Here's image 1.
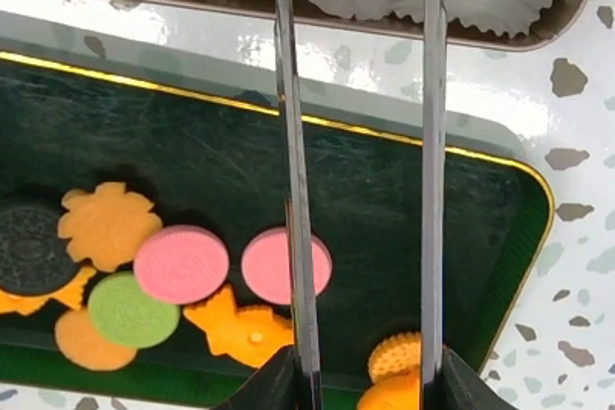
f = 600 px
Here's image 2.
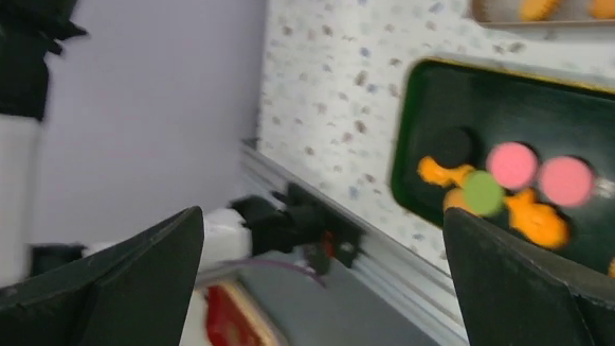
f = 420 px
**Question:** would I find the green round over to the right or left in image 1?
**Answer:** Left

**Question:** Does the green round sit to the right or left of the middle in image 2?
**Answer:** Right

